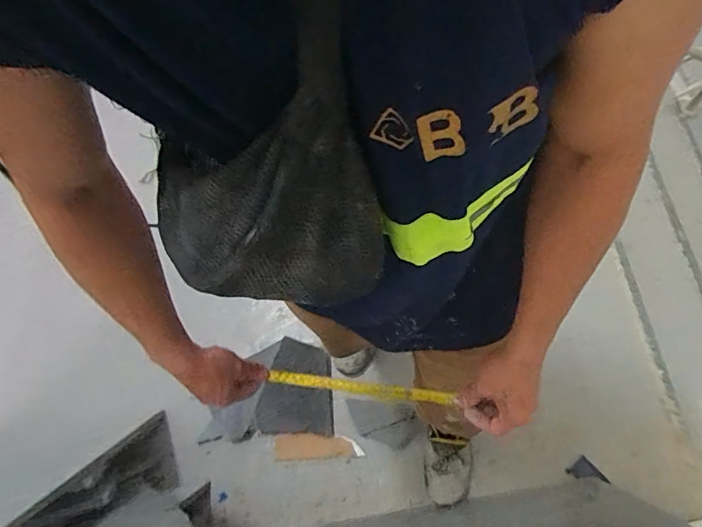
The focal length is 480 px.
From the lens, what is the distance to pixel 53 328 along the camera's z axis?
1.583 meters

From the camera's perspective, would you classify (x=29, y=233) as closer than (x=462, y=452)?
No

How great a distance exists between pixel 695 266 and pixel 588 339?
528 millimetres

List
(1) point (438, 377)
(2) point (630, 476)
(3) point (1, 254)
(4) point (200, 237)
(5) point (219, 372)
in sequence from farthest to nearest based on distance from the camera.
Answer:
(3) point (1, 254) > (2) point (630, 476) > (1) point (438, 377) > (5) point (219, 372) > (4) point (200, 237)

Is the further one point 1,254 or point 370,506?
point 1,254

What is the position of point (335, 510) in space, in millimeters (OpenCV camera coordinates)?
(-36, 603, 1176)

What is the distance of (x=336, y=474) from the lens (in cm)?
123.0

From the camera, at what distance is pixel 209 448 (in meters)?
1.304

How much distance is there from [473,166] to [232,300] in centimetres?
118.9

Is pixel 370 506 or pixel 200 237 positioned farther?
pixel 370 506

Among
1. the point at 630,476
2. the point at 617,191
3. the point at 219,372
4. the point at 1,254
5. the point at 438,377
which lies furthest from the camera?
the point at 1,254

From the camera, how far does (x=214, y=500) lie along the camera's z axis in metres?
1.237

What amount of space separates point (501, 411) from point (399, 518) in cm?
76.6

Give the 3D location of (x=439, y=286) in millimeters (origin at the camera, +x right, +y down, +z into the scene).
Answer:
(77, 20, 414)

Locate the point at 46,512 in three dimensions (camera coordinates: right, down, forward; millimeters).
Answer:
(-538, 442, 906)

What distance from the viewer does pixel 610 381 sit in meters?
1.225

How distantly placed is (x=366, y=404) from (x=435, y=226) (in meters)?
1.028

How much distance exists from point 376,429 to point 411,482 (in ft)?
0.503

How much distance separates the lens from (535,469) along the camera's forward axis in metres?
1.163

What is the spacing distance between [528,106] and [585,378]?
1.210 meters

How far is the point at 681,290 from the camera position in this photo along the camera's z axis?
57.28 inches

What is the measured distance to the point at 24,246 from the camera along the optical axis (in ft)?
5.584

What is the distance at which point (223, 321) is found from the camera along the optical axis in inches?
52.55
